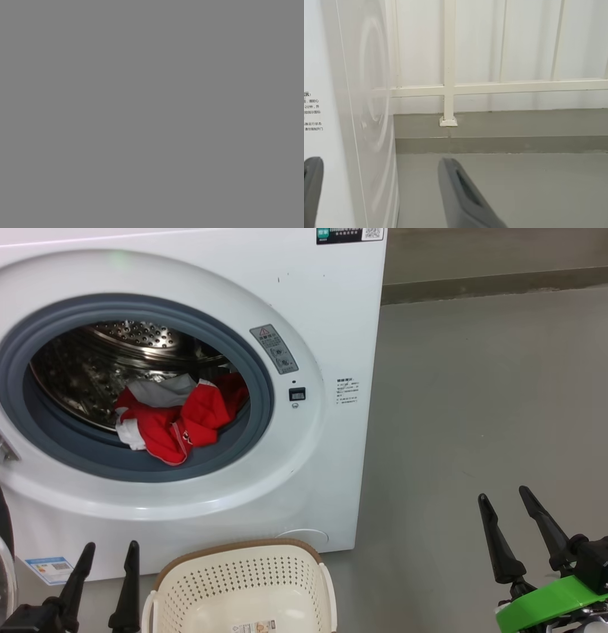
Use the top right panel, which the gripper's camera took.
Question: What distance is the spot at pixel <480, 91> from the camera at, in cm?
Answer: 116 centimeters.

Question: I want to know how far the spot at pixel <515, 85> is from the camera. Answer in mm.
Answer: 1167 millimeters.

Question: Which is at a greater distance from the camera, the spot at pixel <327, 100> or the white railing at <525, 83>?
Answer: The white railing at <525, 83>.

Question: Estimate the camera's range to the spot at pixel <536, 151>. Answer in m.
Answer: 1.16 meters.

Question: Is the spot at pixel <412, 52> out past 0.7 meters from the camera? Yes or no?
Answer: Yes.

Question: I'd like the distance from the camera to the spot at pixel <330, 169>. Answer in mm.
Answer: 319 millimeters.

